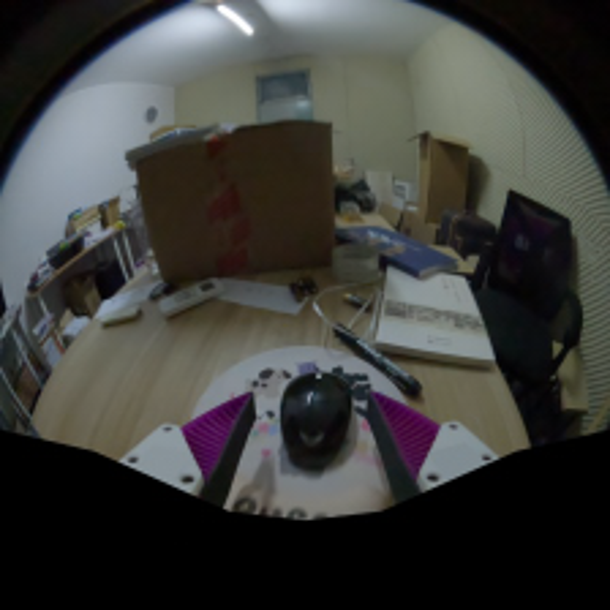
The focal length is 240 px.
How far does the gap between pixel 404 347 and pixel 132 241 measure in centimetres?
316.0

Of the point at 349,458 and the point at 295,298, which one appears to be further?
the point at 295,298

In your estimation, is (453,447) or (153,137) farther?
(153,137)

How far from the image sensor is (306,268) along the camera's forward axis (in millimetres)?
519

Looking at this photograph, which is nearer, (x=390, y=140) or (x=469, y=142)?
(x=469, y=142)

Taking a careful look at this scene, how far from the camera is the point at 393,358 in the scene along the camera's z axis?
0.284 m

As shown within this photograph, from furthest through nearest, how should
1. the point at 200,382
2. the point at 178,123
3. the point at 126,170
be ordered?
the point at 178,123 → the point at 126,170 → the point at 200,382

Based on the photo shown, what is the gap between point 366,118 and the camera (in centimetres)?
262.8

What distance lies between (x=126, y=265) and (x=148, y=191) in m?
2.233

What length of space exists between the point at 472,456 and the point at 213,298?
0.457 meters

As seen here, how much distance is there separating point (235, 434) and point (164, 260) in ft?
1.644

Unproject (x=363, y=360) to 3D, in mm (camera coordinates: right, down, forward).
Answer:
(72, 70, 285)

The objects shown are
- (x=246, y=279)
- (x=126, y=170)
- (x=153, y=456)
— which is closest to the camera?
(x=153, y=456)

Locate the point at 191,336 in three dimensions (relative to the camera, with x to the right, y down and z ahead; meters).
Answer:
(-0.179, 0.050, 0.345)

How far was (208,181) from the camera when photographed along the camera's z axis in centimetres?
39.1

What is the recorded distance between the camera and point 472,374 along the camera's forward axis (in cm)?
23.9

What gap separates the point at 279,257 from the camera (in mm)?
499

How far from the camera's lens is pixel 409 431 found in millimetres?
98

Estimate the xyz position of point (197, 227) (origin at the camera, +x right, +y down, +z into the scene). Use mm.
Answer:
(-225, -160, 442)

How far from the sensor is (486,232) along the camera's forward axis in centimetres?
125.3

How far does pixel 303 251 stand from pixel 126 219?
2526 millimetres

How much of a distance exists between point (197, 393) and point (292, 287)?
0.250 meters

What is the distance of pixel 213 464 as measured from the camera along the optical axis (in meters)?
0.075
